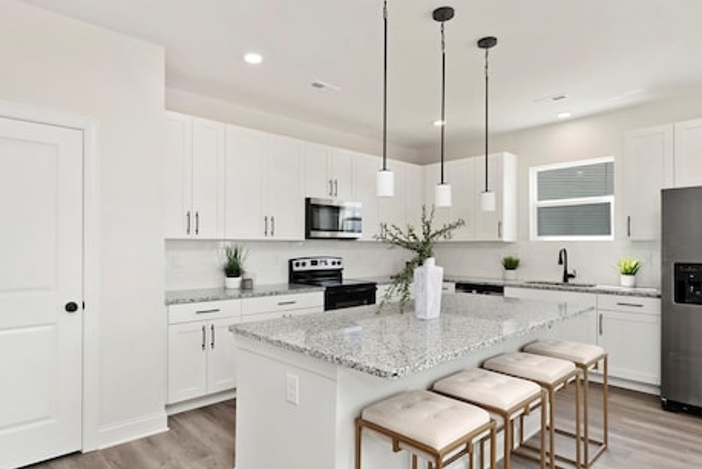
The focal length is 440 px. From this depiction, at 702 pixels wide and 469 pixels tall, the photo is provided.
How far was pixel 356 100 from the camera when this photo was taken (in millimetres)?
4301

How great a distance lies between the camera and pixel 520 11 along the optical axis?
8.70ft

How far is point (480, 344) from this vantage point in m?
1.88

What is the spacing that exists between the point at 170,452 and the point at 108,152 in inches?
78.4

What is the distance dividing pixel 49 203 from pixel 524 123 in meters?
4.60

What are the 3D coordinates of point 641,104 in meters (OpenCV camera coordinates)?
(2.86, -1.27, 4.37)

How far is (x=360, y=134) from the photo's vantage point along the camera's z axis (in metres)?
5.63

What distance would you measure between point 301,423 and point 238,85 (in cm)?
304

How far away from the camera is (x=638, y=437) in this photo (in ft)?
9.85

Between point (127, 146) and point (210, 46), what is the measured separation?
917 mm

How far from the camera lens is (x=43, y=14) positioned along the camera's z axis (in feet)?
8.76

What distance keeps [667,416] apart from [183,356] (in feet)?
12.5

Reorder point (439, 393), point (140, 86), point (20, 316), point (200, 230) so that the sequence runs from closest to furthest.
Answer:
point (439, 393) < point (20, 316) < point (140, 86) < point (200, 230)

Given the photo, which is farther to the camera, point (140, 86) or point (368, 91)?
point (368, 91)

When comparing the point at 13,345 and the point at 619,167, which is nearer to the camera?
the point at 13,345

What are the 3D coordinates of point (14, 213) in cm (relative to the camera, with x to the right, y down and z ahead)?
(-196, -12, 254)

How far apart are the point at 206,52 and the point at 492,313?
2.73 meters

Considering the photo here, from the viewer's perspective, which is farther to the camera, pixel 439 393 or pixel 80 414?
pixel 80 414

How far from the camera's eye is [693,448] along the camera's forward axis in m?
2.85

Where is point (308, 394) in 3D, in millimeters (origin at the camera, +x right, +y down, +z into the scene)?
(-182, 691, 1860)

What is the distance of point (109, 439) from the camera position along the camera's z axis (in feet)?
9.29

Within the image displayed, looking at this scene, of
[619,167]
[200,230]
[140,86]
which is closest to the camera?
[140,86]

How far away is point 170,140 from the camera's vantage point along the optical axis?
3633 millimetres
